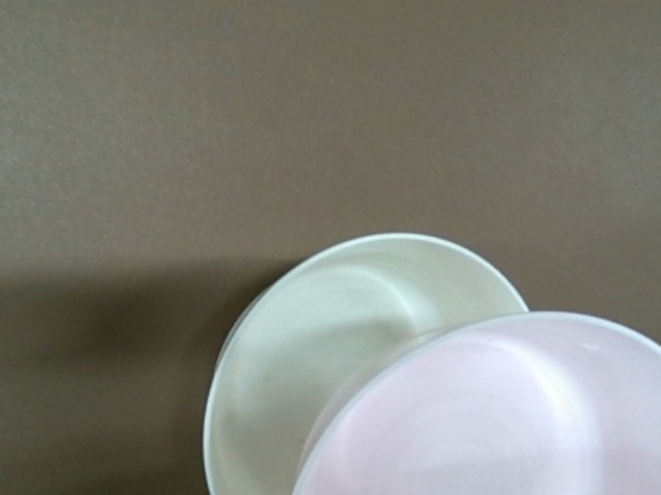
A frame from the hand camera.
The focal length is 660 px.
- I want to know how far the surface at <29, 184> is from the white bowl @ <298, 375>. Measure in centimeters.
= 10.9
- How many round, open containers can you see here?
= There are two round, open containers.
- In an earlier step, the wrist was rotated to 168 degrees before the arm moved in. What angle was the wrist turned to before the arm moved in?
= The wrist was turned to 168 degrees.
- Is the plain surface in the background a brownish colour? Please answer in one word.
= Yes
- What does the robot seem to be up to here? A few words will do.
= Possibly stacking or moving bowls
